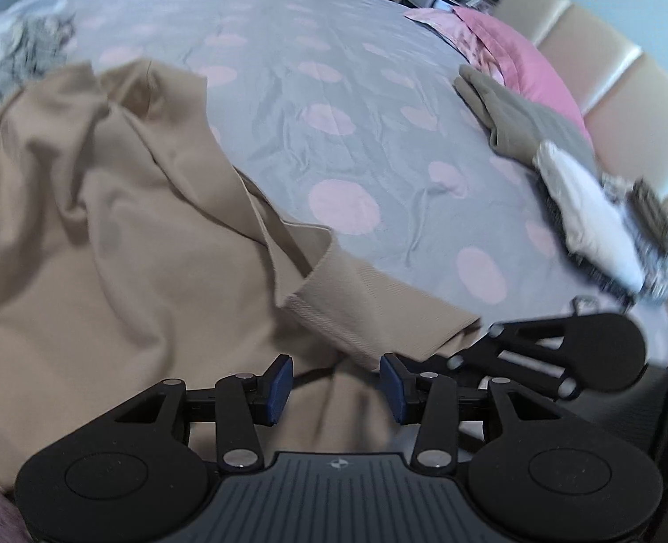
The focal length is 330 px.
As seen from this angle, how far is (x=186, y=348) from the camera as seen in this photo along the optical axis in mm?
198

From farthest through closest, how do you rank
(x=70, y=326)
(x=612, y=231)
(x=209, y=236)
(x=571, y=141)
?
(x=571, y=141) → (x=612, y=231) → (x=209, y=236) → (x=70, y=326)

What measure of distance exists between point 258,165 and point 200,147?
0.225ft

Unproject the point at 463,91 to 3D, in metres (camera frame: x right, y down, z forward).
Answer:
(0.285, -0.403, 0.619)

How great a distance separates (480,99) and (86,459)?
767 millimetres

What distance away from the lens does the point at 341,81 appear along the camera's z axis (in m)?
0.467

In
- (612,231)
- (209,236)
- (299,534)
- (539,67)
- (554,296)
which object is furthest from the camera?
(539,67)

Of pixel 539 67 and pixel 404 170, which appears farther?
pixel 539 67

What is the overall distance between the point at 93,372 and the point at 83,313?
42 millimetres

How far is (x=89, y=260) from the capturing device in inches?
7.47

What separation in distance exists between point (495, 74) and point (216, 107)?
2.869 ft

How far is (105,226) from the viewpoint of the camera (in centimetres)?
18.9

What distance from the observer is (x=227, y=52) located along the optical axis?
418 millimetres

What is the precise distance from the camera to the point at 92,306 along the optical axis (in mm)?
181

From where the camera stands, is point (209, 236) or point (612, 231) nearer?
point (209, 236)

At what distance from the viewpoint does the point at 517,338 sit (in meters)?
0.153

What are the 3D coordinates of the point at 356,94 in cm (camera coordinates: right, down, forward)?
(3.4, -27.2, 45.9)

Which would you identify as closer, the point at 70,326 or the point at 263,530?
the point at 263,530

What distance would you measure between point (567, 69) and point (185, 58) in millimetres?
1384

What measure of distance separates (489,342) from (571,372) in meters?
0.051

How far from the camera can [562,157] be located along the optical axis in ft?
1.510

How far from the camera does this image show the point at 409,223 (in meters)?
0.340

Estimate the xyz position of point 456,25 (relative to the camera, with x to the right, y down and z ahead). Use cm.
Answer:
(45.1, -92.8, 93.0)
